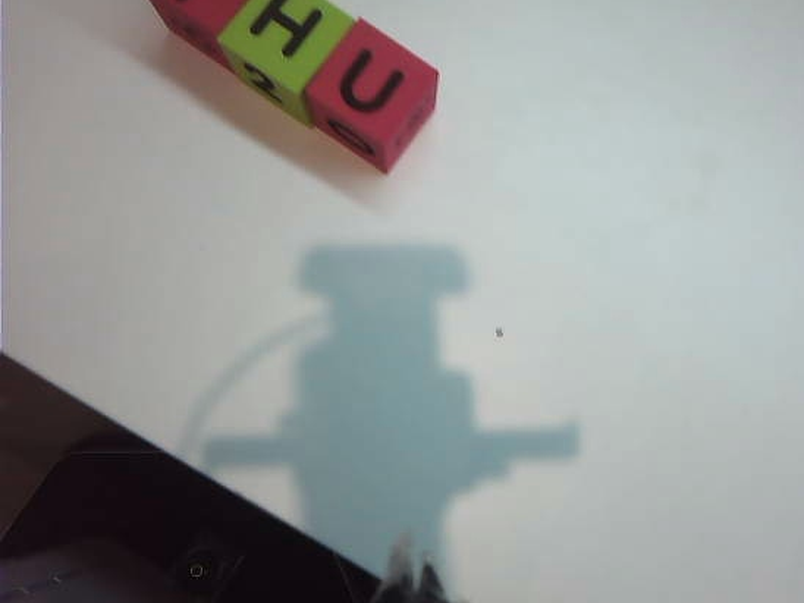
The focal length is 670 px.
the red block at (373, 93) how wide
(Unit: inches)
2.3 inches
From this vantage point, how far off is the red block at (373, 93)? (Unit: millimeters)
349 millimeters
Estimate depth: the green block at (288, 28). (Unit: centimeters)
34.7 centimeters
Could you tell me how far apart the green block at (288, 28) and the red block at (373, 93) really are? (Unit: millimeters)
54 millimeters
